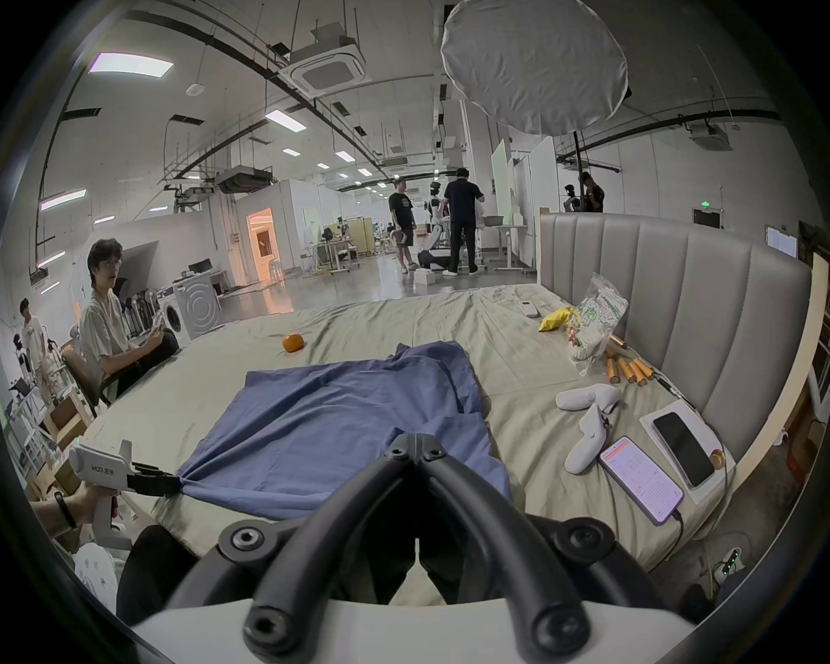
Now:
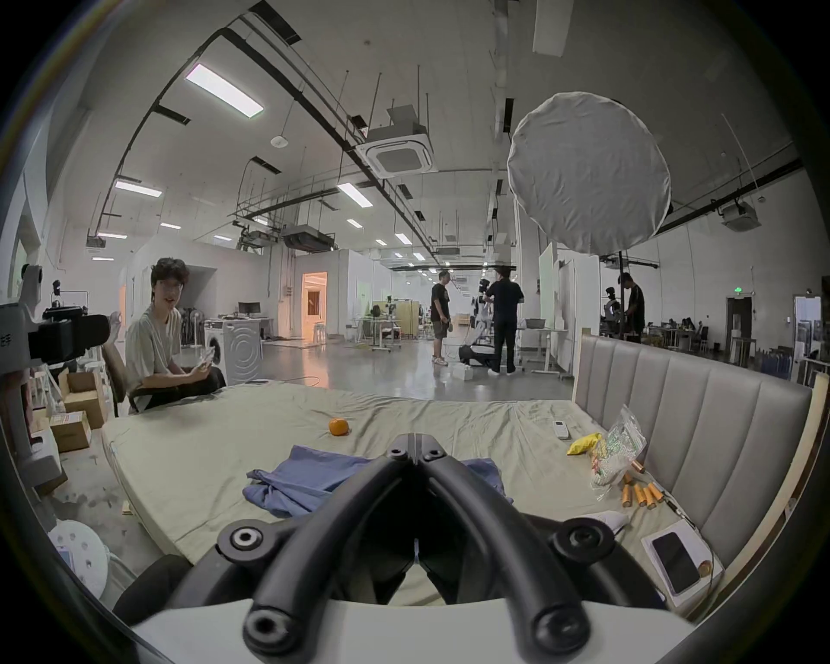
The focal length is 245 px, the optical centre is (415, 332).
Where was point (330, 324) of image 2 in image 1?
[284, 259]
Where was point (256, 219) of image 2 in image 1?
[187, 176]
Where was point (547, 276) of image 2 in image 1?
[501, 174]
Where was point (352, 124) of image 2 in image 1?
[273, 52]
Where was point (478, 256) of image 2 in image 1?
[428, 164]
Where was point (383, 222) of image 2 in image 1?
[321, 144]
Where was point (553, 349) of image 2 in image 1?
[515, 246]
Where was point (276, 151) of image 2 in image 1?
[194, 101]
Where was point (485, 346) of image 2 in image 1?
[444, 249]
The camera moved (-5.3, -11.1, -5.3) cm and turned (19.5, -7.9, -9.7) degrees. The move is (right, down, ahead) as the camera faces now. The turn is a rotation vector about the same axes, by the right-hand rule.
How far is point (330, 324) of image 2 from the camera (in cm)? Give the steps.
In image 1: (284, 259)
Lens distortion: too large to triangulate
Estimated depth ≈ 755.0 cm
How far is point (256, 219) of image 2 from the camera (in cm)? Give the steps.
In image 1: (187, 176)
Lens distortion: too large to triangulate
Estimated depth ≈ 634.7 cm
